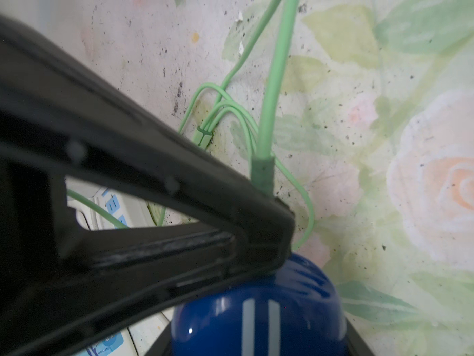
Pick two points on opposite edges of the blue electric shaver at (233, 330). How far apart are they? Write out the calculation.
True size ≈ 5.3 cm
Edges: (171, 330), (346, 330)
Apparent size = 346 - 171 = 175 px
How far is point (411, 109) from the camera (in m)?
0.119
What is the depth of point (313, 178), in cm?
15.6
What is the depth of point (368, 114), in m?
0.130
